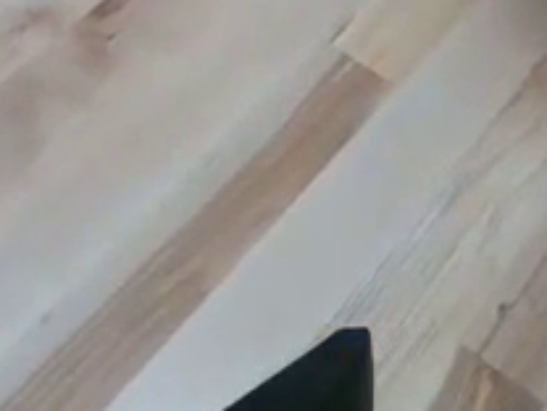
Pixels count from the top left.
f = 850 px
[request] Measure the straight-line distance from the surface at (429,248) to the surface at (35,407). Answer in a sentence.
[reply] The vector from the surface at (429,248) to the surface at (35,407) has a length of 15.9cm.
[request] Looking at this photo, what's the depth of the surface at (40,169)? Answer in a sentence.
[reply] The surface at (40,169) has a depth from the camera of 37.0cm.
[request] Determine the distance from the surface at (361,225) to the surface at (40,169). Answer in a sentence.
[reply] As the crow flies, the surface at (361,225) to the surface at (40,169) is 13.2cm.
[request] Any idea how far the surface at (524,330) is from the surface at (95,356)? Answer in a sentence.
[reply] Going straight from the surface at (524,330) to the surface at (95,356) covers 16.4cm.
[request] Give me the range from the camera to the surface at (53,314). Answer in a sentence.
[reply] By my estimate, the surface at (53,314) is 34.1cm from the camera.
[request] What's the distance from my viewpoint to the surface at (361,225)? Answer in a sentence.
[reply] From the viewpoint of this photo, the surface at (361,225) is 35.5cm away.
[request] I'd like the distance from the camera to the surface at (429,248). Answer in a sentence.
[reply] The surface at (429,248) lies at roughly 35.0cm from the camera.
